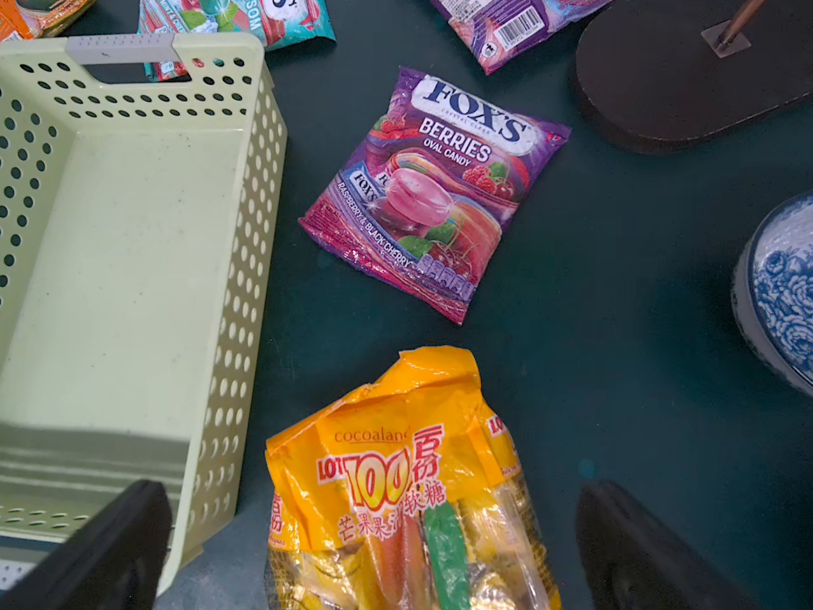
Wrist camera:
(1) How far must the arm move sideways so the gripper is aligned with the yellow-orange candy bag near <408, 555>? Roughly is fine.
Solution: 2 cm to the right
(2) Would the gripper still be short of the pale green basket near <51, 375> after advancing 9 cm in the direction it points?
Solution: Yes
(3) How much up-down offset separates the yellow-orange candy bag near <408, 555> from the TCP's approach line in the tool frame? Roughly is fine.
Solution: 13 cm down
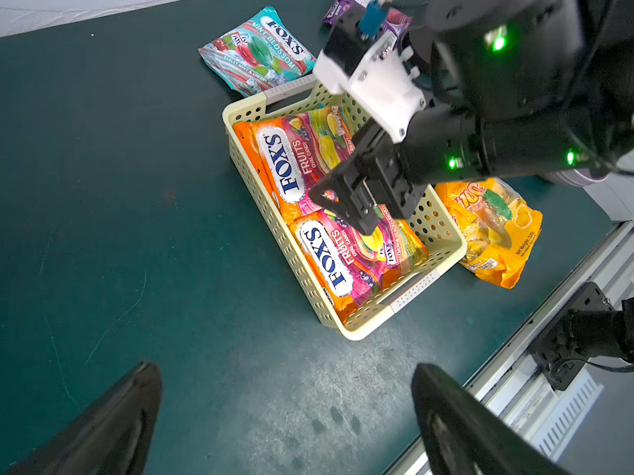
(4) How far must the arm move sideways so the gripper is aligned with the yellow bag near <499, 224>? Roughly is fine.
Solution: 32 cm to the right
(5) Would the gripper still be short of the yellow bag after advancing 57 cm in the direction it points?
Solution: No
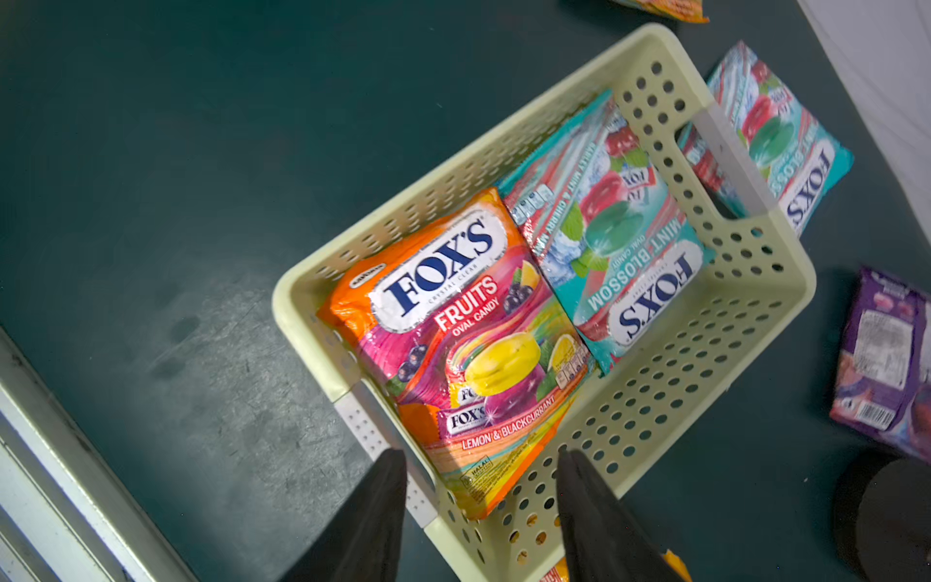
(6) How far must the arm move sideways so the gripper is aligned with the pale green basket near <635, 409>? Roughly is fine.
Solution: 12 cm to the right
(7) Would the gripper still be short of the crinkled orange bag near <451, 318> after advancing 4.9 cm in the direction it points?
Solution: Yes
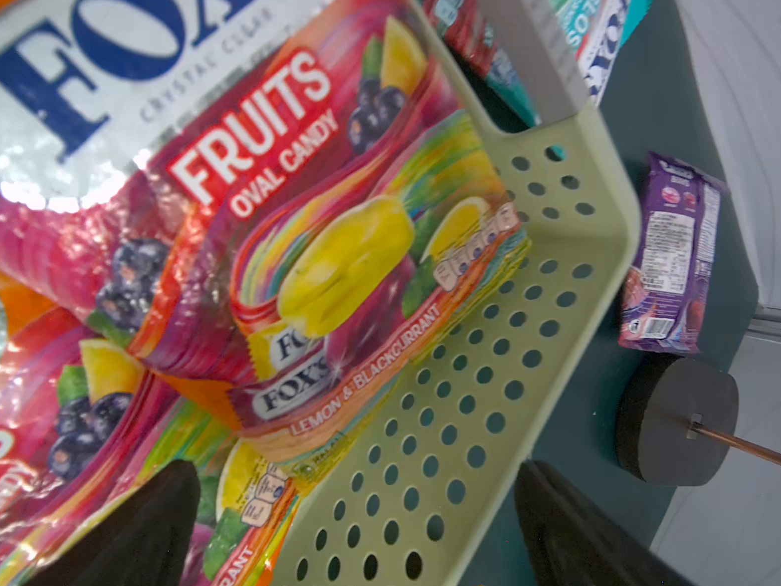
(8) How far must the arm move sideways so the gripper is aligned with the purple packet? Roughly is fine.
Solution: 27 cm to the right
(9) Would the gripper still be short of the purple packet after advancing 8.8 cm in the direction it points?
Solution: Yes
